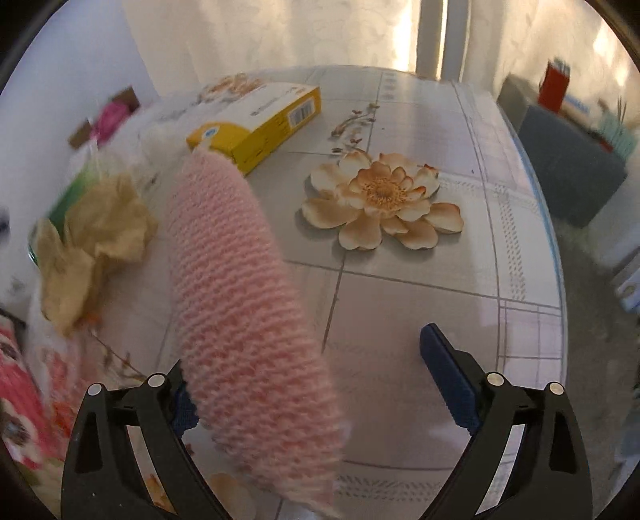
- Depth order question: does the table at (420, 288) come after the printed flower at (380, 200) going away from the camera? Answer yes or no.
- no
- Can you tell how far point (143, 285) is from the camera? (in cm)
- 14 centimetres
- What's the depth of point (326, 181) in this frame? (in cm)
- 17 centimetres
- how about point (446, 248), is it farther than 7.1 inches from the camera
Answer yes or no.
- no
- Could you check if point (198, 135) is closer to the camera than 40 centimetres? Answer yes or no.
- yes
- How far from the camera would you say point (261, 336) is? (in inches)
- 3 inches
